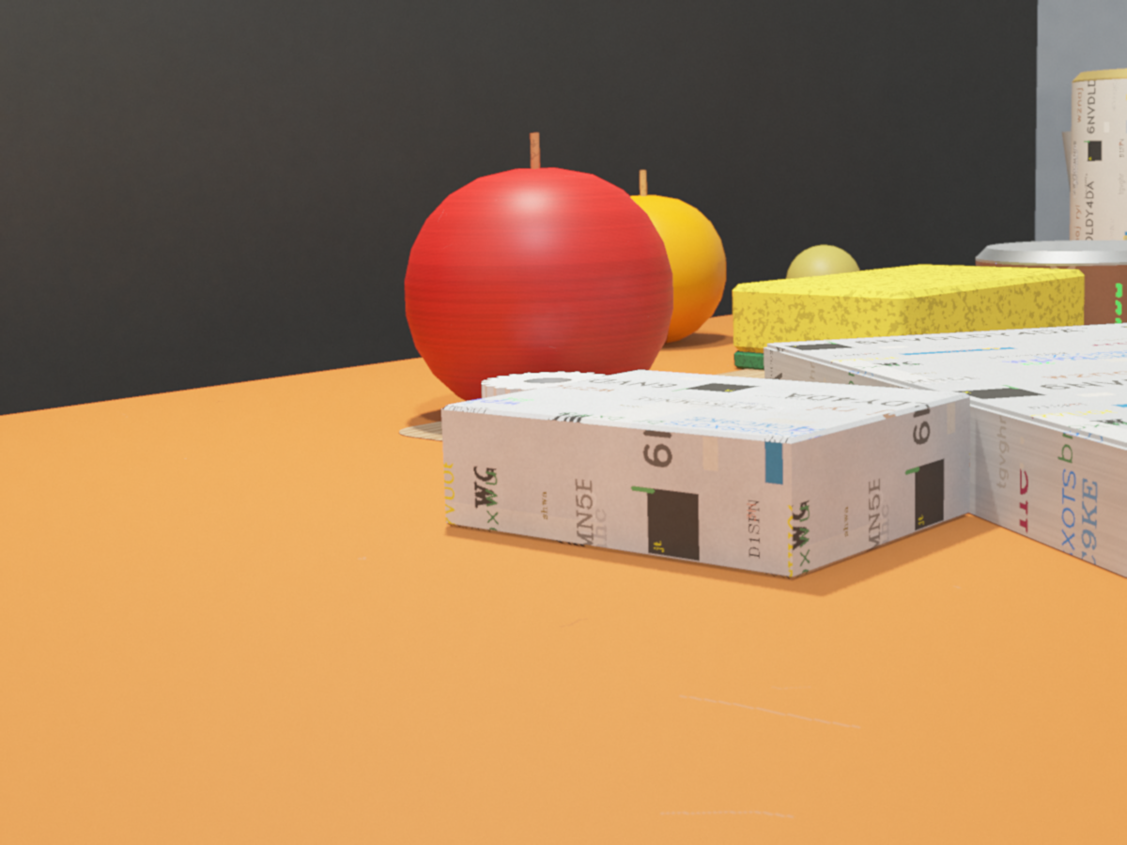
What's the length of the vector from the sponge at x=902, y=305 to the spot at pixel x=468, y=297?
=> 15.9 cm
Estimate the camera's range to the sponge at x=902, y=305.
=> 56.0 cm
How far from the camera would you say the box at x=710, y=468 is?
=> 31.8 cm
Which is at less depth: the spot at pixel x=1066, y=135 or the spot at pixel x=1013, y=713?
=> the spot at pixel x=1013, y=713
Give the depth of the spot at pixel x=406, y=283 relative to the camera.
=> 50.2 cm
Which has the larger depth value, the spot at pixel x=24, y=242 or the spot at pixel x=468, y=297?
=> the spot at pixel x=24, y=242
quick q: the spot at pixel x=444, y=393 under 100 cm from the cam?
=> yes
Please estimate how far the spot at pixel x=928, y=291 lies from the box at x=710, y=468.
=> 27.3 cm
